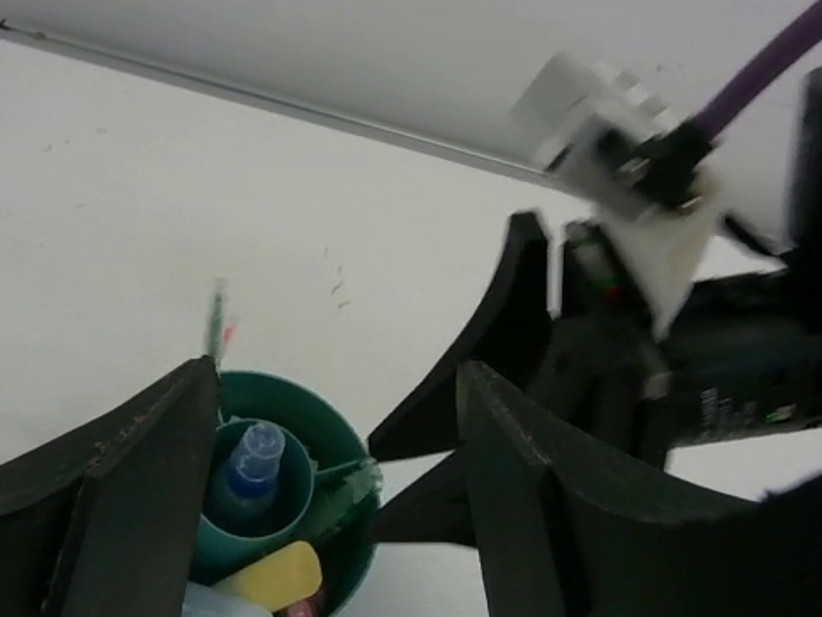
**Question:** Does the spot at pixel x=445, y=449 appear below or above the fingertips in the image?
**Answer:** below

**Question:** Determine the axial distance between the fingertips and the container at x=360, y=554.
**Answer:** 39 millimeters

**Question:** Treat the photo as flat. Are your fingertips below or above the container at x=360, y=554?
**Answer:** above

